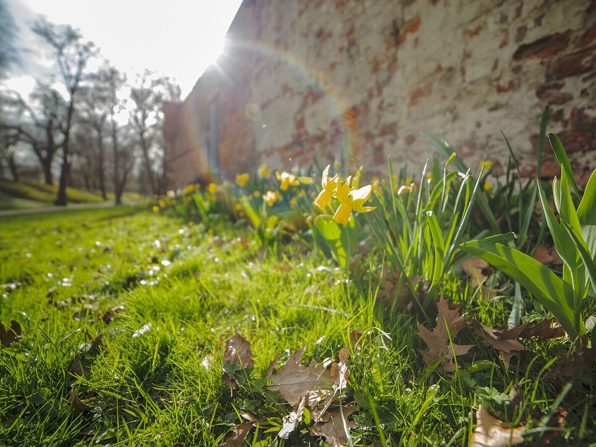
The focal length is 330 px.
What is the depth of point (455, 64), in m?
1.19
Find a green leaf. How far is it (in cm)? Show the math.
Position in the image: (528, 278)
Endpoints: (474, 240), (578, 327)
Span in pixels = sqrt((578 - 474)^2 + (327 - 240)^2) = 136 px
Physical span: about 16.6 cm
Depth = focal length * physical span / span in pixels = 330 * 16.6 / 136 = 40.3 cm
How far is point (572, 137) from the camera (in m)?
0.94
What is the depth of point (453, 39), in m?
1.18
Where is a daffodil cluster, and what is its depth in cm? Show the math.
Position in the image: (343, 196)
Endpoints: (321, 184), (371, 210)
Span in pixels = sqrt((371 - 321)^2 + (210 - 184)^2) = 56 px
Physical span: about 7.0 cm
Depth = focal length * physical span / span in pixels = 330 * 7.0 / 56 = 41.2 cm
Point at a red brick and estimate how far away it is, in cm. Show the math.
Position in the image: (543, 47)
Endpoints: (513, 56), (570, 36)
Span in pixels = sqrt((570 - 513)^2 + (56 - 36)^2) = 60 px
Physical span: about 17.5 cm
Depth = focal length * physical span / span in pixels = 330 * 17.5 / 60 = 96.2 cm
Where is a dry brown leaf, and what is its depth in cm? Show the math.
Position in the image: (443, 337)
Endpoints: (439, 370), (446, 301)
Span in pixels = sqrt((446 - 439)^2 + (370 - 301)^2) = 69 px
Physical span: about 9.4 cm
Depth = focal length * physical span / span in pixels = 330 * 9.4 / 69 = 45.0 cm
